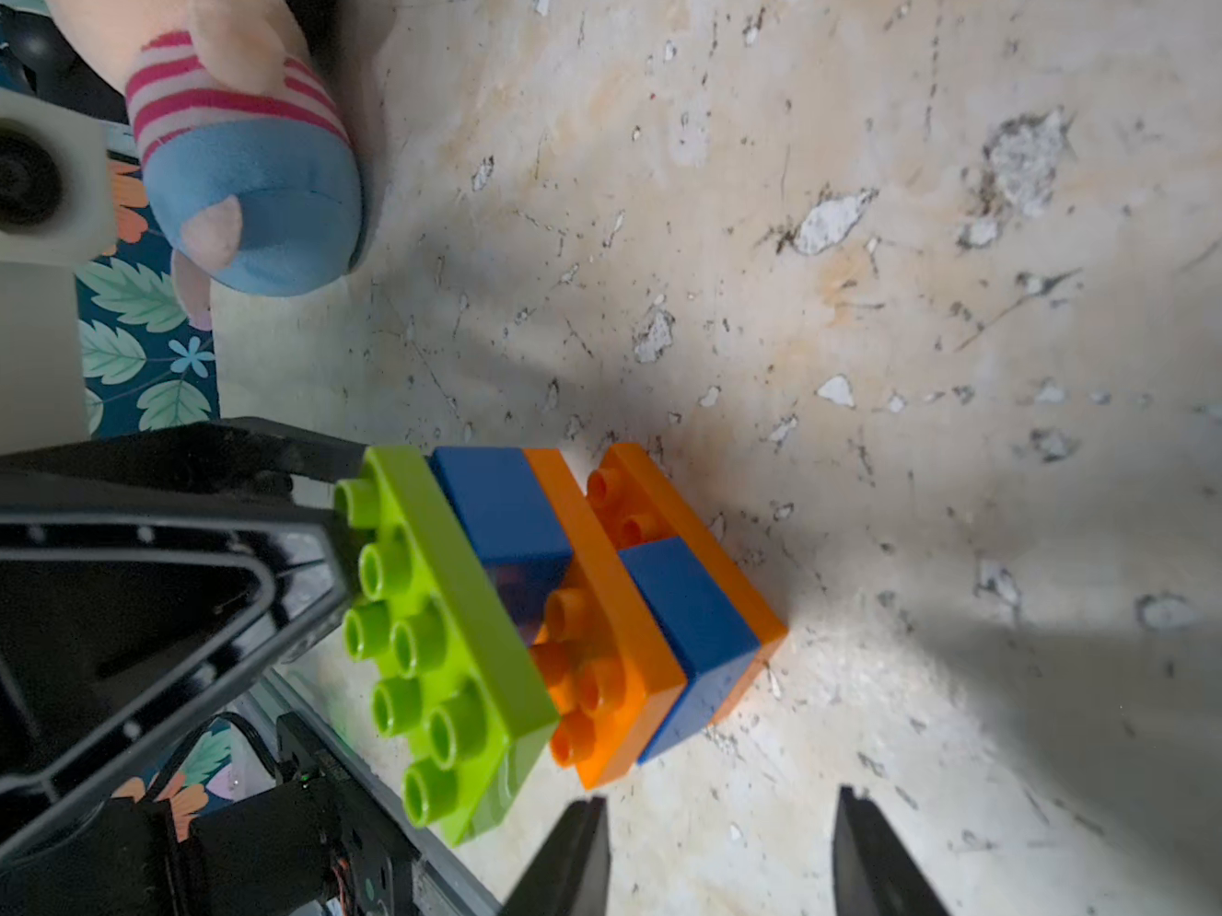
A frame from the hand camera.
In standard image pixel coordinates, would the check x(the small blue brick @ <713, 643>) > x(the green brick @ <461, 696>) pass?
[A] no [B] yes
B
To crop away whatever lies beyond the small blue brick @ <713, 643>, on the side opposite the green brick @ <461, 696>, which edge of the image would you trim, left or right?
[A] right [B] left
A
